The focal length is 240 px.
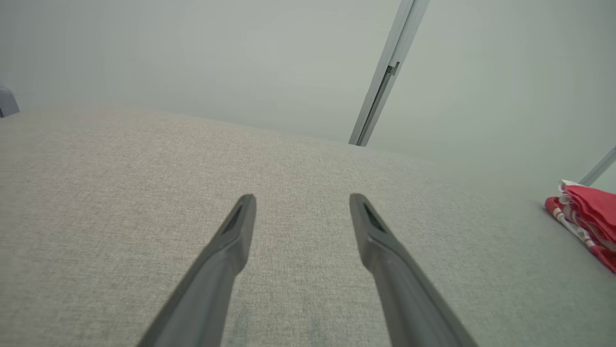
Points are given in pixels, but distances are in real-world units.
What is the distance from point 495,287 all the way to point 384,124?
58.2cm

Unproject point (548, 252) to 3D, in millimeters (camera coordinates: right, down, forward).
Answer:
(311, 107, 290)

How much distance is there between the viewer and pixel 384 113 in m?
0.718

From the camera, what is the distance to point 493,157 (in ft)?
2.727

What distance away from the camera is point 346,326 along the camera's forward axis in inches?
6.27

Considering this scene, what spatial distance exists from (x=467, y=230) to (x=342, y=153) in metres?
0.197

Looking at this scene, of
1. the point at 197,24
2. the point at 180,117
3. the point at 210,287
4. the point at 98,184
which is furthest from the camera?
the point at 197,24

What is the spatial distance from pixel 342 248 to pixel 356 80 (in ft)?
1.796

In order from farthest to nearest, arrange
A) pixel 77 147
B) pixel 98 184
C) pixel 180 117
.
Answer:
pixel 180 117, pixel 77 147, pixel 98 184

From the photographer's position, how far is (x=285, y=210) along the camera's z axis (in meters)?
0.235

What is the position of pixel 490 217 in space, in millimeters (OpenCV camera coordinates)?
(253, 66, 321)

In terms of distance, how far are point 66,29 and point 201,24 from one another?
305mm

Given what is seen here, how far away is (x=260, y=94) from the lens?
640 millimetres

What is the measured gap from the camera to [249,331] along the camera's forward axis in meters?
0.144

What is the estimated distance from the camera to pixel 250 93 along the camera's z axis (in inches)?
25.01

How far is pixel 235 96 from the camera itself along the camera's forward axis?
0.635 m

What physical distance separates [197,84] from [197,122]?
28.7cm

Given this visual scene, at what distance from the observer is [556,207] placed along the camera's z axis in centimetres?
38.3

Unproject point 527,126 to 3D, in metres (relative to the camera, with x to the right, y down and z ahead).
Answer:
(0.738, -0.144, 0.766)

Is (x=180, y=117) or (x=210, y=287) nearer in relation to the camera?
(x=210, y=287)

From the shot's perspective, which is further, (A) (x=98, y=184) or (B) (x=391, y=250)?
(A) (x=98, y=184)

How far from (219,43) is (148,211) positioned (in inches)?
19.69

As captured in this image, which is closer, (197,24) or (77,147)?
(77,147)
